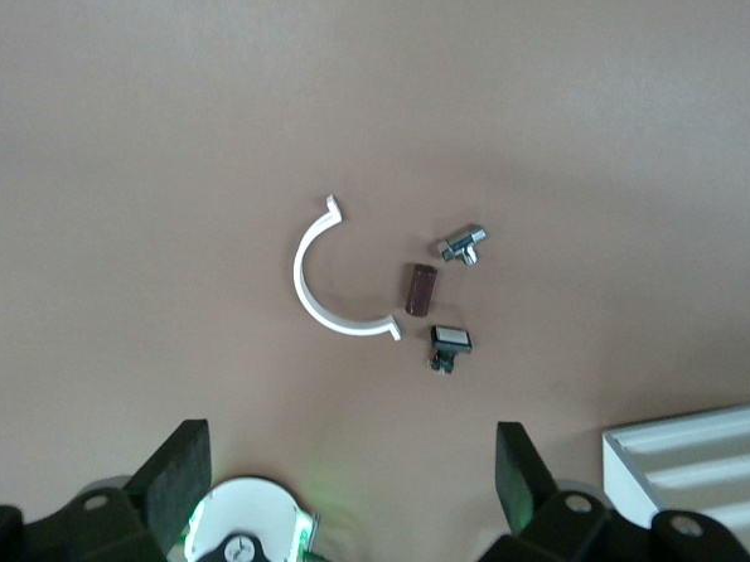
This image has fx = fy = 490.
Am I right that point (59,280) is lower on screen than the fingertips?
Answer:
no
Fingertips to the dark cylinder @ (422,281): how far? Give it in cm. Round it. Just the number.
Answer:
44
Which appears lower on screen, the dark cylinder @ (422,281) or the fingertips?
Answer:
the fingertips
